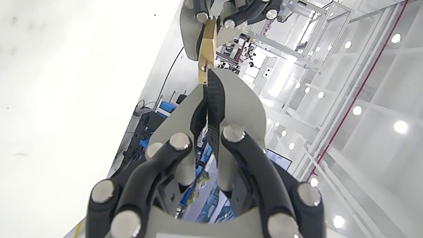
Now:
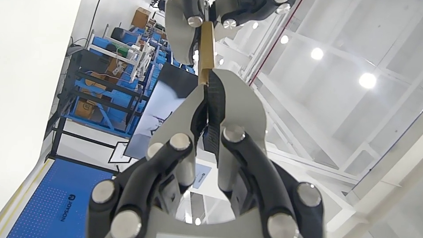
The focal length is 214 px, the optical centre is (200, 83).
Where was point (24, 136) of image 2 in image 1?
[87, 173]
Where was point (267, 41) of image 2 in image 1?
[336, 112]
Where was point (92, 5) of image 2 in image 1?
[162, 74]
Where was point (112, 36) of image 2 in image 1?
[177, 101]
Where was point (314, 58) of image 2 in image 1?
[398, 132]
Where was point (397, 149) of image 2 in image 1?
out of view
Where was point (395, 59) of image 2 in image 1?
out of view
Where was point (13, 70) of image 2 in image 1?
[93, 106]
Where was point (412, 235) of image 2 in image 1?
out of view
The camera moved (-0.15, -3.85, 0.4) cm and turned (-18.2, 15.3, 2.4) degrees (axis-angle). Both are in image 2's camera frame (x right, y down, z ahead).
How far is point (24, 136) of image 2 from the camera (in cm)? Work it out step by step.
Same point in image 1: (87, 173)
Lens distortion: too large to triangulate
Depth ≈ 42.8 cm
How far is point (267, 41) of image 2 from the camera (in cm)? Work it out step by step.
Same point in image 1: (336, 112)
Lens distortion: small
Without the rotation = (336, 112) rotated by (18.2, -15.3, -2.4) degrees = (266, 40)
Parallax in x = 266 - 267 = -1 px, too small to triangulate
Depth ≈ 674.2 cm
